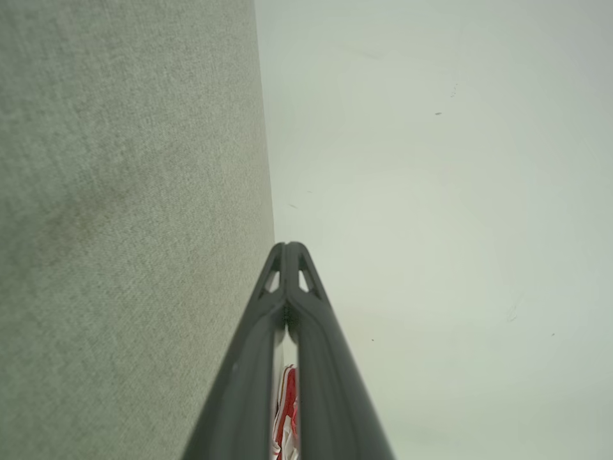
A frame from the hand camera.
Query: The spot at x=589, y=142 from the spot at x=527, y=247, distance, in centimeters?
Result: 15.7 cm
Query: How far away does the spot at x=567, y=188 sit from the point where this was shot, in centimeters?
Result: 43.6 cm
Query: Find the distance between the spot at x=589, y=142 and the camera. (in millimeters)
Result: 419 mm
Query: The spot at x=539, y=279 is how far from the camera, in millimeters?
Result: 479 mm
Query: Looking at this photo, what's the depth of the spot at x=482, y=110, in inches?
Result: 16.3 in
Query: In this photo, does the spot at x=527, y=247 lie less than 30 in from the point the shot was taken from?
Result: yep
